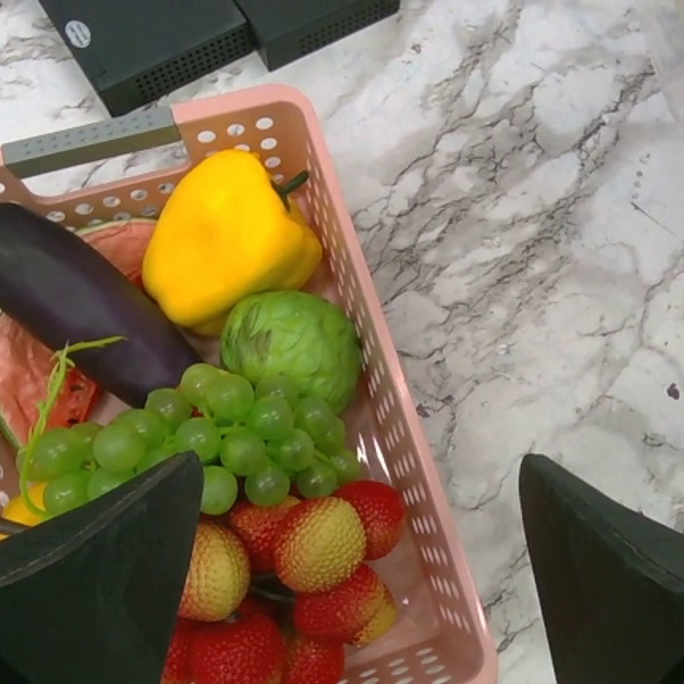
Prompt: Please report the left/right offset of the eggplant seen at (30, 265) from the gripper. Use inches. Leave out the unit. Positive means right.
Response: -6.0

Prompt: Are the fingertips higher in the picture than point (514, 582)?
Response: yes

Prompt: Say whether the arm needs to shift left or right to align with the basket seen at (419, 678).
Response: right

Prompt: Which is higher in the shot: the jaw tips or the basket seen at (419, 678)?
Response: the jaw tips

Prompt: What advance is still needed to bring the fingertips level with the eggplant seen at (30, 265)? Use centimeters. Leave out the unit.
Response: 13.9

